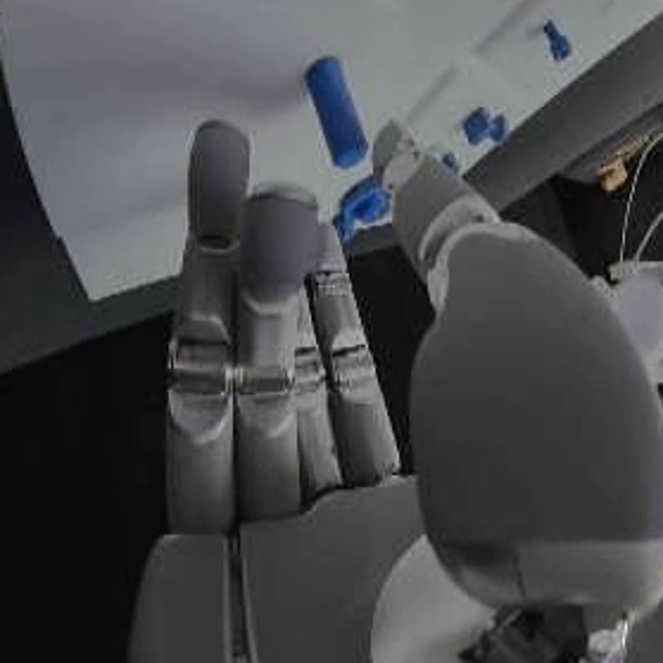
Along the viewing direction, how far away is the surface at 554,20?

124 millimeters.

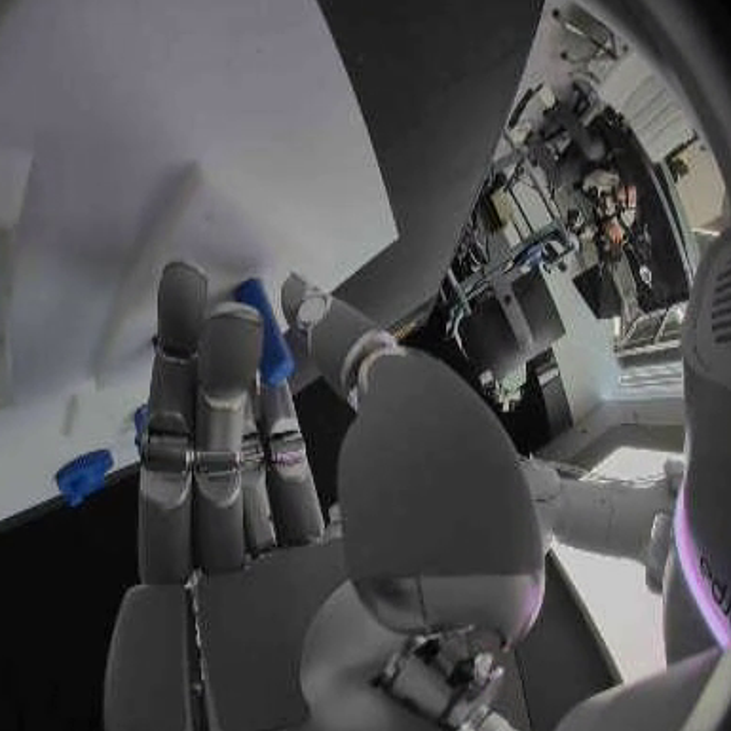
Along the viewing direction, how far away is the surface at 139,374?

109 millimeters.

